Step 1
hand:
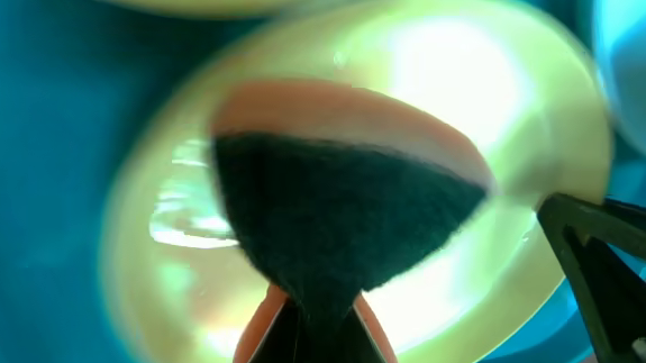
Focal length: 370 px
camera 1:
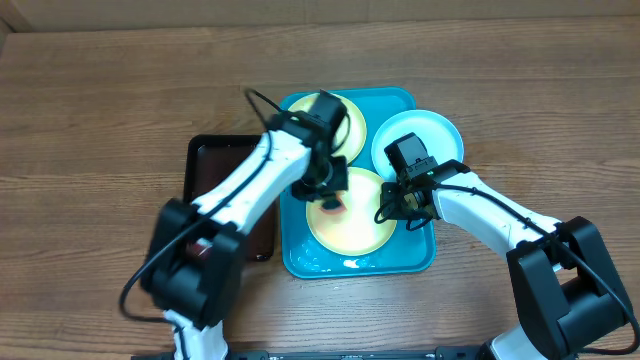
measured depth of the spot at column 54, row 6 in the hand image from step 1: 9.6 cm
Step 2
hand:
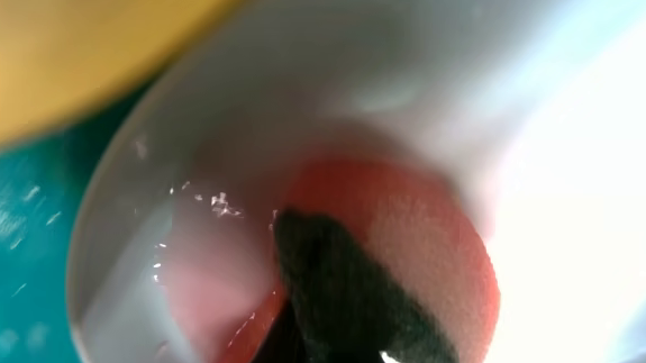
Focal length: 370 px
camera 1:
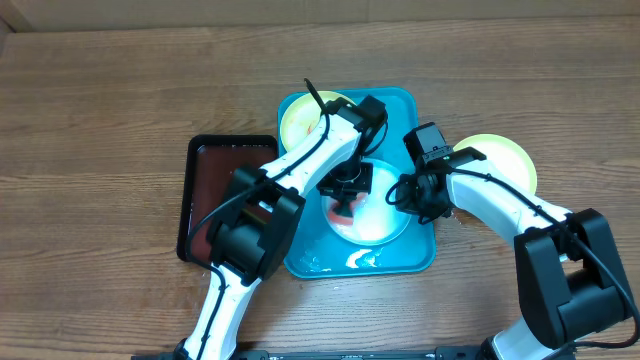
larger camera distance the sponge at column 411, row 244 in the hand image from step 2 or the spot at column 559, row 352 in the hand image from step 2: The spot at column 559, row 352 in the hand image from step 2
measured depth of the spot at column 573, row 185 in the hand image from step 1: 15.4 cm
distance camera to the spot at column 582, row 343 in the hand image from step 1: 22.3 cm
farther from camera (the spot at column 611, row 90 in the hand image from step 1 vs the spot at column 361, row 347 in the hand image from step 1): The spot at column 611, row 90 in the hand image from step 1
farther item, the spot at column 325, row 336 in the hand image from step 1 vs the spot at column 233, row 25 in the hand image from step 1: The spot at column 233, row 25 in the hand image from step 1
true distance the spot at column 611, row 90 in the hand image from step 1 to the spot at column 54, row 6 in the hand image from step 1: 19.3 cm
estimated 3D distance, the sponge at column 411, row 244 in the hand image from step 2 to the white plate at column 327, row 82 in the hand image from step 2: 4.4 cm
